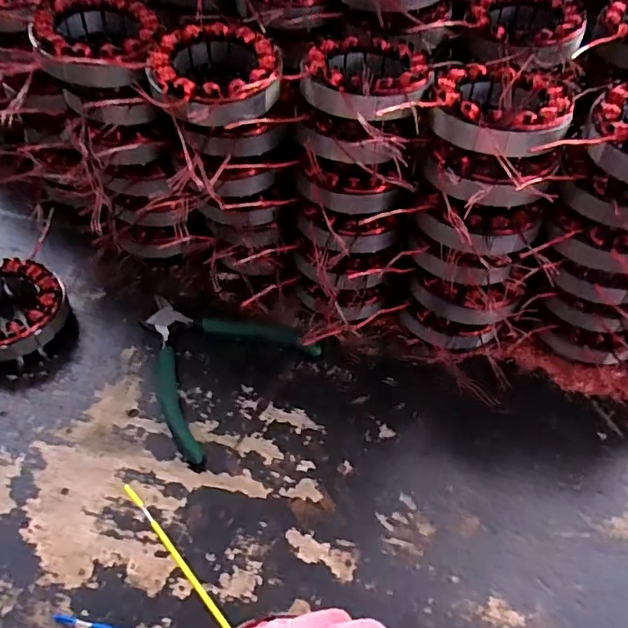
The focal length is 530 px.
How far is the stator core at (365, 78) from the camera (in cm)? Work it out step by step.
Edge pixels: (300, 70), (431, 81)
Real size across the line of sight: about 8.8 cm
Size in the image = sqrt((431 - 300)^2 + (81 - 70)^2) = 131 px
Depth = focal length * real size / size in the image = 530 * 8.8 / 131 = 35.6 cm
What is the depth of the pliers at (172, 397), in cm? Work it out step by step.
Edge pixels: (192, 465), (319, 346)
Real size across the line of sight: about 13.6 cm
Size in the image = sqrt((319 - 192)^2 + (465 - 346)^2) = 174 px
Depth = focal length * real size / size in the image = 530 * 13.6 / 174 = 41.4 cm
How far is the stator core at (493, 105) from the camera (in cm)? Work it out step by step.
Edge pixels: (430, 99), (572, 116)
Real size across the line of sight: about 9.1 cm
Size in the image = sqrt((572 - 430)^2 + (116 - 99)^2) = 143 px
Depth = focal length * real size / size in the image = 530 * 9.1 / 143 = 33.7 cm
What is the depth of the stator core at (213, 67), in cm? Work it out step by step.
Edge pixels: (146, 72), (281, 72)
Real size across the line of sight: about 9.0 cm
Size in the image = 281 - 146 = 135 px
Depth = focal length * real size / size in the image = 530 * 9.0 / 135 = 35.3 cm
